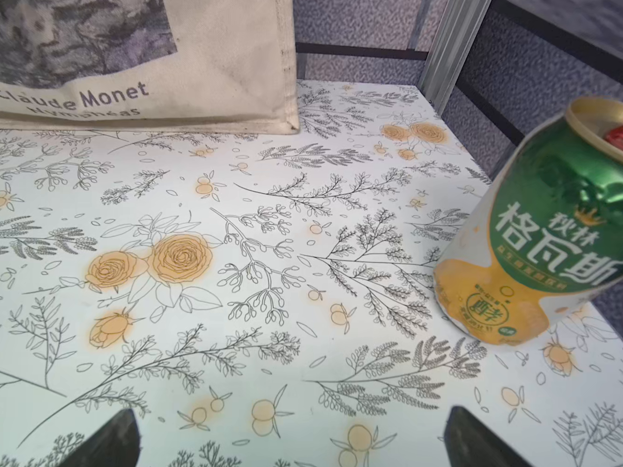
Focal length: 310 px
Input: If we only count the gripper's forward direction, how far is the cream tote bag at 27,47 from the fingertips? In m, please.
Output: Approximately 0.167 m.
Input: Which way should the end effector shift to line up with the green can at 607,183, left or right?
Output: Right.
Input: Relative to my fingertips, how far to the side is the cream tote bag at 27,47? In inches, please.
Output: 6.6 in to the left.
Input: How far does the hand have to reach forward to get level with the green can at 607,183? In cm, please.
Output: Approximately 4.7 cm.
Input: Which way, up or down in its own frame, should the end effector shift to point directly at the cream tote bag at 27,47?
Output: Up.
